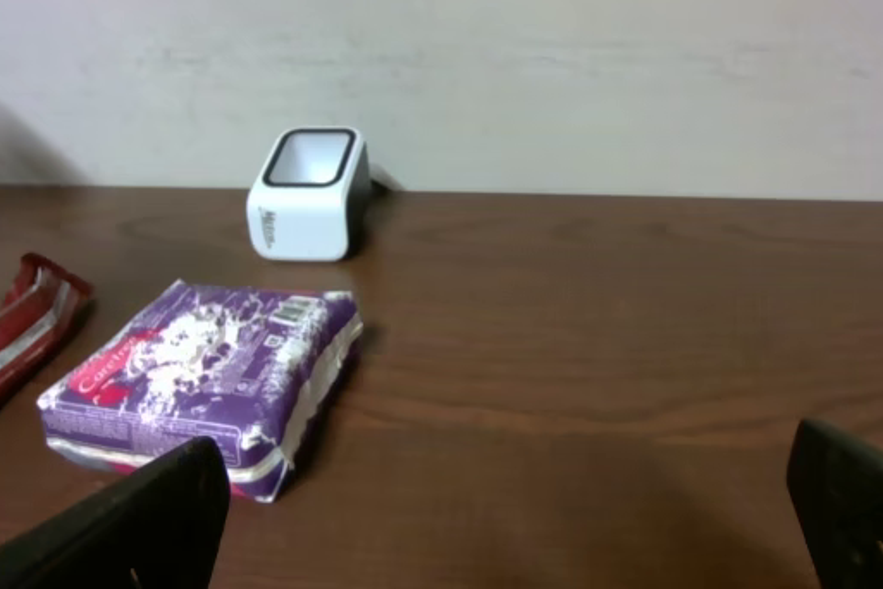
**To bring the red wrapper at (6, 347) and the gripper together by moving only the gripper, which way should it go in the camera view: left or right?
(A) right (B) left**
(B) left

**In which direction, right or left, would the red wrapper at (6, 347) travel across the frame if it were taken away from the middle?
(A) right (B) left**
(B) left

**If I pad the canvas so the purple packet at (219, 365) ends up centred, which side needs the extra padding, left or right?
(A) right (B) left**
(B) left

